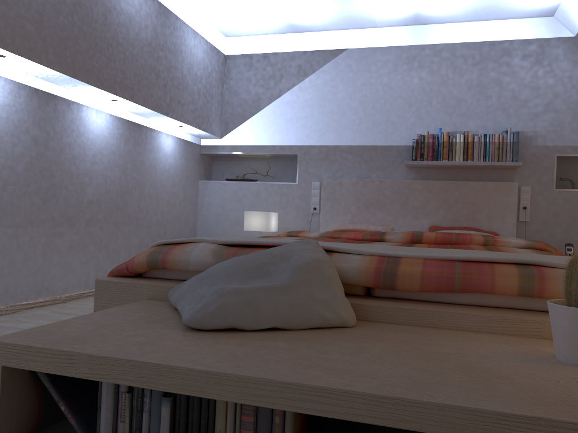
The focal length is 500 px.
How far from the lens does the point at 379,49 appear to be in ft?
14.9

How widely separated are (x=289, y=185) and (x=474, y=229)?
1.70 metres

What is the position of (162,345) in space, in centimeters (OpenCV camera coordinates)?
(-29, 29, 113)

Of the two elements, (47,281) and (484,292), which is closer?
(484,292)

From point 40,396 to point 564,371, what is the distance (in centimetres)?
121

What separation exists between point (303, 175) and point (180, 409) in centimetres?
376

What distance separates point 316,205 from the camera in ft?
15.3

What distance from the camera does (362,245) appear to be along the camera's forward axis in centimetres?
205

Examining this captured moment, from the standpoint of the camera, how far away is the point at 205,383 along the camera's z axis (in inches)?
38.0

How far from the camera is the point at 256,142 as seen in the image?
4.86m

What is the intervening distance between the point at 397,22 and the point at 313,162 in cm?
144

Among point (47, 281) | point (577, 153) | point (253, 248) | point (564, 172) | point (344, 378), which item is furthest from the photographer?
point (564, 172)

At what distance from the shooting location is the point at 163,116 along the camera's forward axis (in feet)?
13.0

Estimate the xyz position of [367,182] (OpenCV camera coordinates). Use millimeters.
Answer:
(699, -298, 4443)

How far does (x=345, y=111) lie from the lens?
4.62m

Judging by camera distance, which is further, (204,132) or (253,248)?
(204,132)

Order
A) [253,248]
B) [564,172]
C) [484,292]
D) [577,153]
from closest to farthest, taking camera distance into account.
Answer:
[484,292]
[253,248]
[577,153]
[564,172]

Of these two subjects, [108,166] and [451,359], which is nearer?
[451,359]

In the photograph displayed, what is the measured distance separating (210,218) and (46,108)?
2.17m

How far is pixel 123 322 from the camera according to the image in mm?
1352

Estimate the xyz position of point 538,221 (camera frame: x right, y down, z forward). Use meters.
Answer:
(2.07, 0.04, 4.15)

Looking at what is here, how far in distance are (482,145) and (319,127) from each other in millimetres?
1455

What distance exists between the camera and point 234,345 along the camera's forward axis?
1.16 metres
